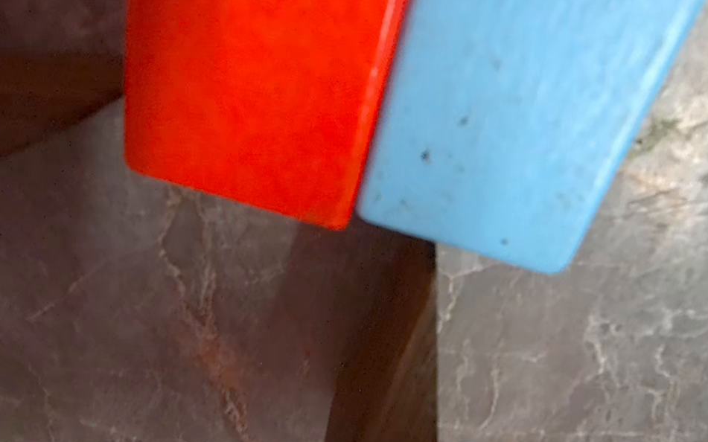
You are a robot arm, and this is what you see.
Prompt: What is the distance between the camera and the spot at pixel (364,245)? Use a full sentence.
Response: Measured from the camera, the spot at pixel (364,245) is 0.100 metres away.

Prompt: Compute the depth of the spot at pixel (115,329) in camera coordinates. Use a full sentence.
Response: The spot at pixel (115,329) sits 0.121 metres from the camera.

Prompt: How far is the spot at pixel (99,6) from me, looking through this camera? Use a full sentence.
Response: In camera coordinates, the spot at pixel (99,6) has a depth of 0.084 metres.

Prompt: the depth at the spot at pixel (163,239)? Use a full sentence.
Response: The distance between the lens and the spot at pixel (163,239) is 0.106 metres.

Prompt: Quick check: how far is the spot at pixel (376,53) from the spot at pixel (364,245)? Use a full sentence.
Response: The distance separating the spot at pixel (376,53) and the spot at pixel (364,245) is roughly 0.052 metres.

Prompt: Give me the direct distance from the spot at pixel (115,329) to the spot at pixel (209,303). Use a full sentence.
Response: Measured point to point, the spot at pixel (115,329) and the spot at pixel (209,303) are 0.026 metres apart.

